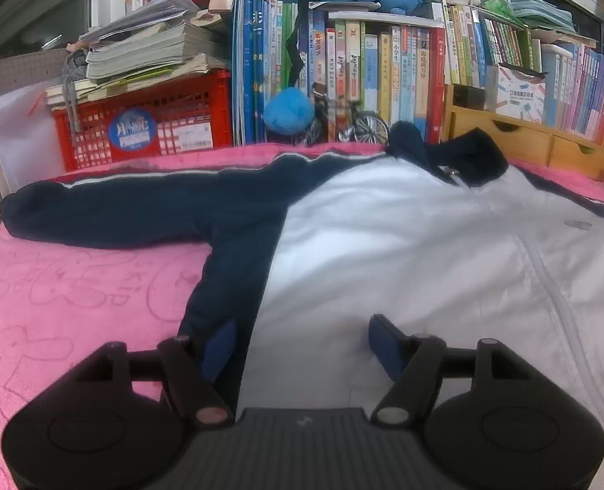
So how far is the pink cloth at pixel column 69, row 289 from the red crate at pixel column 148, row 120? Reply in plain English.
Somewhere around 36.2cm.
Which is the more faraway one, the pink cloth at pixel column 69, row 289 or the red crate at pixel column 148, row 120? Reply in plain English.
The red crate is further away.
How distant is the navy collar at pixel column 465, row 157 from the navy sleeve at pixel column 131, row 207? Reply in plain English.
It comes to 43.0cm.
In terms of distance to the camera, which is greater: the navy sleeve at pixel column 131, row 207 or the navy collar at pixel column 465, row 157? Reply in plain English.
Looks like the navy collar.
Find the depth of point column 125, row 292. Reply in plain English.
Approximately 18.8cm.
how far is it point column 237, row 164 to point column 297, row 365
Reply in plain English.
About 33.7cm.
